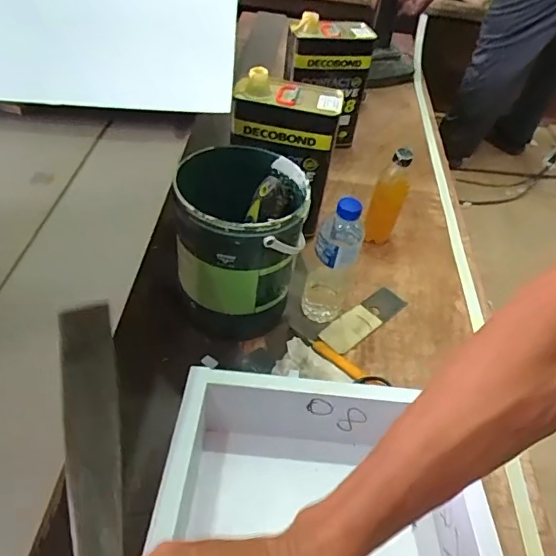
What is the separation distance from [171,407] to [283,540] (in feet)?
1.252

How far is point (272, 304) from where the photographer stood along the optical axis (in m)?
0.683

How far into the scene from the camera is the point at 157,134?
23.11 inches

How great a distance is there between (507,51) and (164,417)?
1462 millimetres

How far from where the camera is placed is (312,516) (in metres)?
0.300

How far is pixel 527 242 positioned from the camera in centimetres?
159.1

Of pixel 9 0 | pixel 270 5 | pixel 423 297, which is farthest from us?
pixel 270 5

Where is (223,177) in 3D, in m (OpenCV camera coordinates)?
(-0.079, -0.145, 0.690)

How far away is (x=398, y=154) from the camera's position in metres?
0.790

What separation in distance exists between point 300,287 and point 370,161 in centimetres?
51.7

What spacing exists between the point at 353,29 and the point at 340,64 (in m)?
0.097

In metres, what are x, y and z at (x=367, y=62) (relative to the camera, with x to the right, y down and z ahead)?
(0.185, -0.446, 0.993)

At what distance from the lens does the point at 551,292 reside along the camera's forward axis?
29.1 cm

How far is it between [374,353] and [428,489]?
0.449 meters

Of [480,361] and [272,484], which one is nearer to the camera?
[480,361]

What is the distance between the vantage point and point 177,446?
0.494 metres

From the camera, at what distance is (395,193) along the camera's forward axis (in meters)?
0.830

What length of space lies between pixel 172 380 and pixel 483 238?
127.0 cm

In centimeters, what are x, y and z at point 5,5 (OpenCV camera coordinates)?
(-60.2, -60.2, 106.2)

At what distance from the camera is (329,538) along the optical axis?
27.9 cm

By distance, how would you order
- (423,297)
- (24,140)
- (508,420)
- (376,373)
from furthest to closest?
1. (423,297)
2. (376,373)
3. (24,140)
4. (508,420)

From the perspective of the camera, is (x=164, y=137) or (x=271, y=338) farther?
(x=271, y=338)

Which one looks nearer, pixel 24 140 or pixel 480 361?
pixel 480 361
